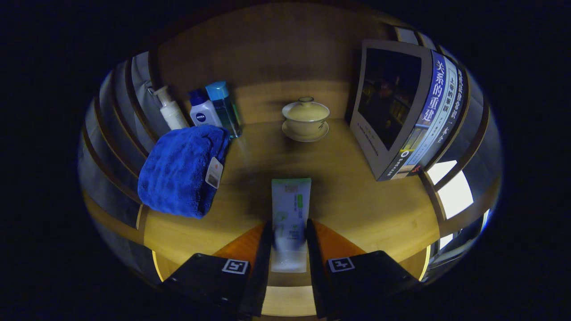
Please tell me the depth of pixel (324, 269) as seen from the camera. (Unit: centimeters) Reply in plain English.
It's 6.2 centimeters away.
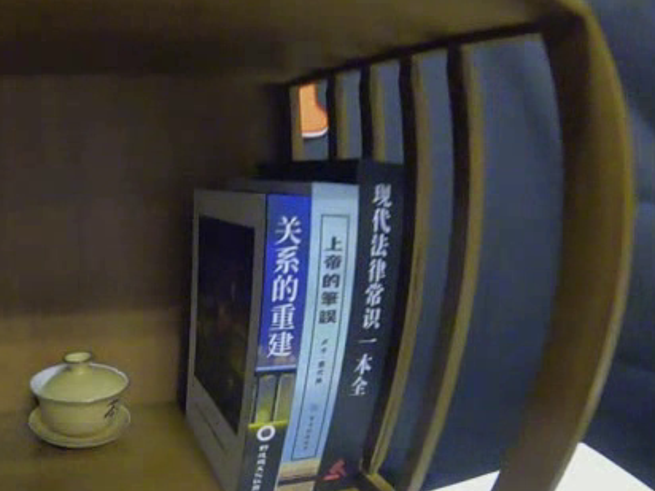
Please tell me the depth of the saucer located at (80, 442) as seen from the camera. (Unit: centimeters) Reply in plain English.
It's 37.4 centimeters away.
